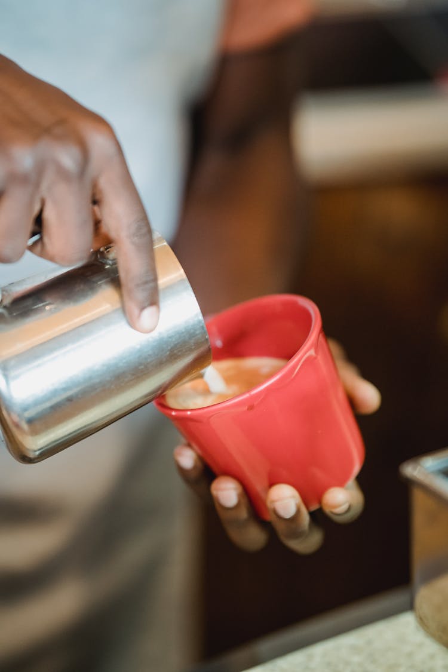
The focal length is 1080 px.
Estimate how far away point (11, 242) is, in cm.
44.1
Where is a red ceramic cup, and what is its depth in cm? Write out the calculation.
Location: (278, 407)
Edges: (260, 298), (308, 508)
Apparent size = sqrt((308 - 260)**2 + (508 - 298)**2) = 215 px
Real size ~ 9.9 cm
Depth = focal length * real size / apparent size = 1080 * 9.9 / 215 = 49.7 cm
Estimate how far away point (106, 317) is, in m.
0.455
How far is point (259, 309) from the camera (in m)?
0.554
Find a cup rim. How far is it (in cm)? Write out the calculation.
Location: (268, 381)
Edges: (172, 417), (313, 303)
Apparent size = sqrt((313 - 172)**2 + (417 - 303)**2) = 181 px
Real size ~ 8.1 cm
Depth = focal length * real size / apparent size = 1080 * 8.1 / 181 = 48.3 cm
